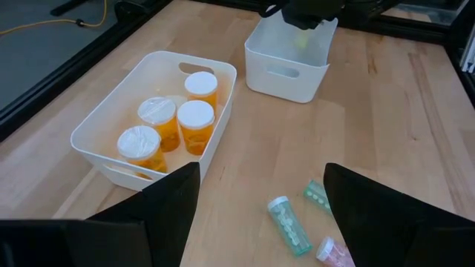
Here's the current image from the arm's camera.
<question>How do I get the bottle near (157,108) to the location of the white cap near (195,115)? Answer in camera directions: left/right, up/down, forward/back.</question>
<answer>Right 1.9 inches, down 0.3 inches and back 0.1 inches.</answer>
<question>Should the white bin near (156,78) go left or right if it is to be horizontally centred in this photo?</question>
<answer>Right.</answer>
